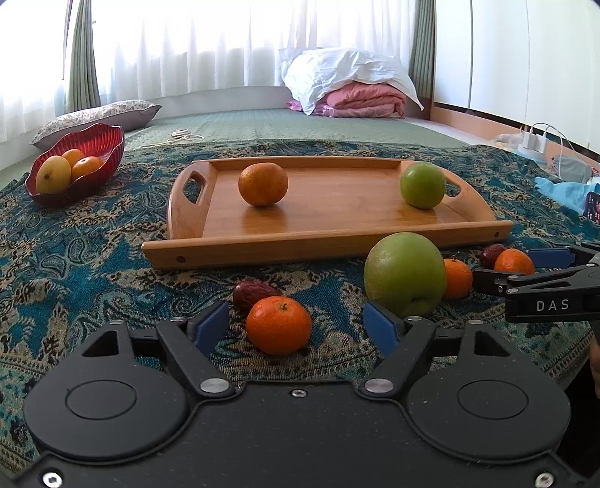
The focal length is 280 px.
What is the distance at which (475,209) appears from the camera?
296 mm

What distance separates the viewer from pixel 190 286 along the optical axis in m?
0.20

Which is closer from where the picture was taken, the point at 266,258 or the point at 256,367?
the point at 256,367

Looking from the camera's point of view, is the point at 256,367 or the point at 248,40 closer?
the point at 256,367

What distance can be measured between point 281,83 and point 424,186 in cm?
153.1

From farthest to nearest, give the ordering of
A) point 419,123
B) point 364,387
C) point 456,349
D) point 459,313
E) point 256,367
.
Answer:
point 419,123 > point 459,313 > point 256,367 > point 456,349 > point 364,387

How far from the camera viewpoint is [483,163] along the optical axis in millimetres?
644

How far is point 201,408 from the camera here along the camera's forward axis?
0.169ft

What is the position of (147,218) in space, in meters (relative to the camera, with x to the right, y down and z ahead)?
(-0.168, -0.021, 0.281)

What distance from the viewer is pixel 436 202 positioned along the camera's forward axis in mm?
306

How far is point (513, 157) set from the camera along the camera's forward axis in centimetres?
67.6

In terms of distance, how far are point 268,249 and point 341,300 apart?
6.8cm

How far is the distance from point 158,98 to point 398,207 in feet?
5.58

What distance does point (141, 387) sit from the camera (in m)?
0.05

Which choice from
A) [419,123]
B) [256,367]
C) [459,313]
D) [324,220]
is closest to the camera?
[256,367]

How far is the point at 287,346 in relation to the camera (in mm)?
141

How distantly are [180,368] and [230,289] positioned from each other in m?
0.13

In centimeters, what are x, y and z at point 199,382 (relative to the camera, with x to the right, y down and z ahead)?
(-2.5, 3.6, 6.0)

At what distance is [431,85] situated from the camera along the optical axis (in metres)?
1.54

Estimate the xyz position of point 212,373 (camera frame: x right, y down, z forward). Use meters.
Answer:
(-0.023, 0.036, 0.065)

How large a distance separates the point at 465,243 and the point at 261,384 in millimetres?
267

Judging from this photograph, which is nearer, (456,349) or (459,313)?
(456,349)

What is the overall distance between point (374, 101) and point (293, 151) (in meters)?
1.01
